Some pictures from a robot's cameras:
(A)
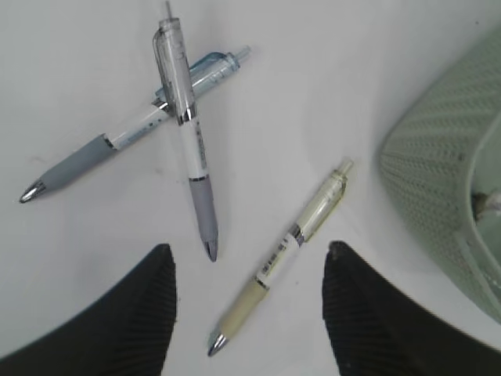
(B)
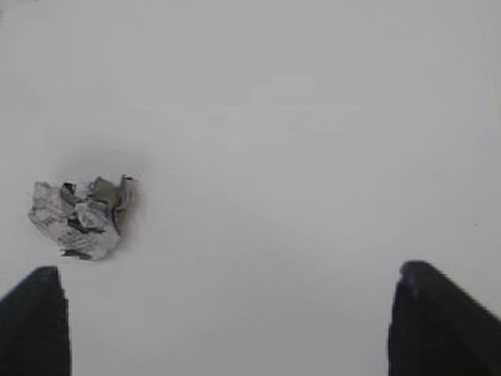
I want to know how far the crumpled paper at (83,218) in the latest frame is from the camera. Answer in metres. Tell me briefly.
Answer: Maybe 0.316 m.
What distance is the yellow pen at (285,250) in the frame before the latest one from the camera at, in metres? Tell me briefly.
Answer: 0.242 m from the camera.
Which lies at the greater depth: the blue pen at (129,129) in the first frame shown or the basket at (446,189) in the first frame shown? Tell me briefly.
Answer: The blue pen is the farther one.
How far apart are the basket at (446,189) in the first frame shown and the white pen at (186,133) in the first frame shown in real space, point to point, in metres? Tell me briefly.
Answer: Around 0.133 m.
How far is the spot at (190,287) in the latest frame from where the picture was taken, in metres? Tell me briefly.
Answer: Around 0.335 m.
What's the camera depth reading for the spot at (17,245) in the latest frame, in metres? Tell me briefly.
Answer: 0.340 m or so.
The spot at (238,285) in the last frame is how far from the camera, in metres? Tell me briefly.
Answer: The camera is 0.335 m from the spot at (238,285) in the last frame.
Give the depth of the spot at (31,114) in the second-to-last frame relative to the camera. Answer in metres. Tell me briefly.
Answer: Maybe 0.209 m.
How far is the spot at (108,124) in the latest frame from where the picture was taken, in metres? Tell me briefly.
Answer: Somewhere near 0.347 m.
